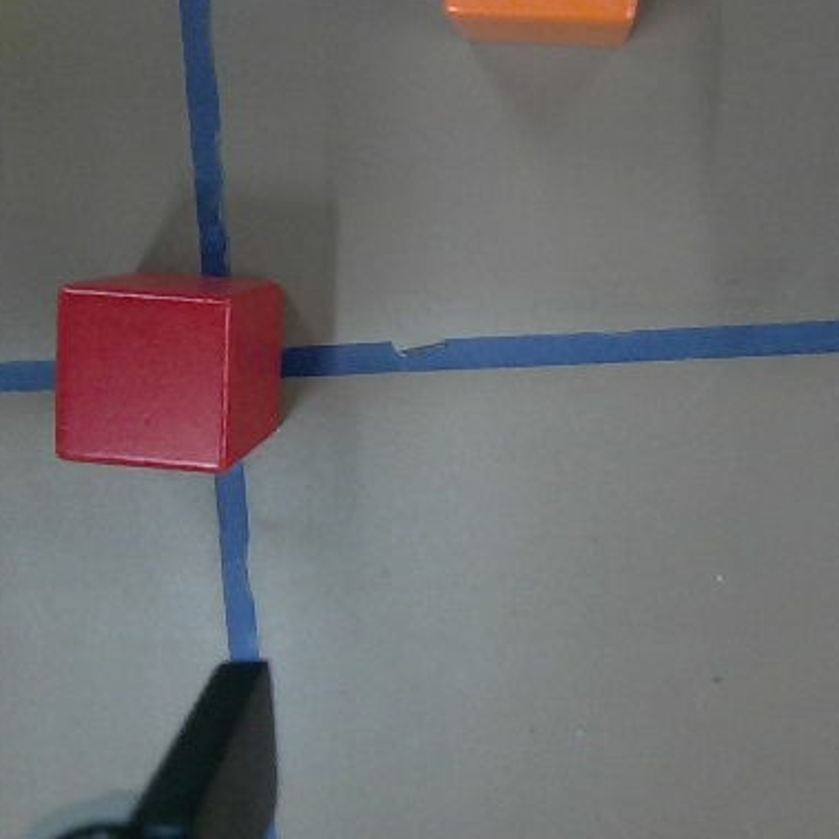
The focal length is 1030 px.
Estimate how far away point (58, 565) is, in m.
0.338
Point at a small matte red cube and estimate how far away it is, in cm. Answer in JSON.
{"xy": [167, 357], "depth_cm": 27.6}
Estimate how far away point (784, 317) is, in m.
0.314
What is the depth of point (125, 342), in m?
0.277
